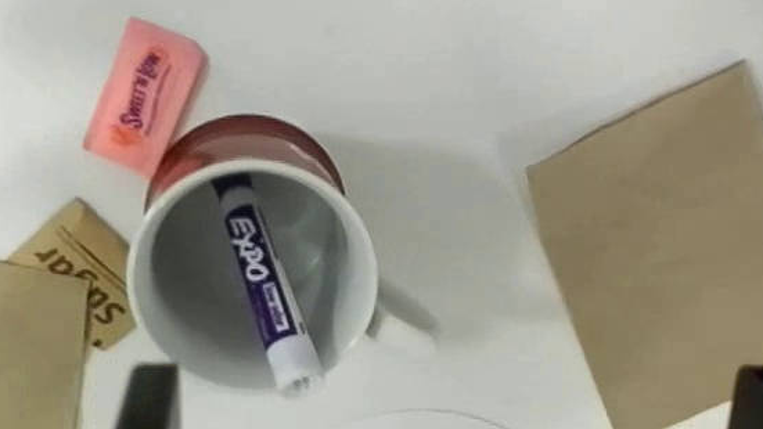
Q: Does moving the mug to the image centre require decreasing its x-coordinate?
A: No
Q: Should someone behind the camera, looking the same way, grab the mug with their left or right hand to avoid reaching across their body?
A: Left
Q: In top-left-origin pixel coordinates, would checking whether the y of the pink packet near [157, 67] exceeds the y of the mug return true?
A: No
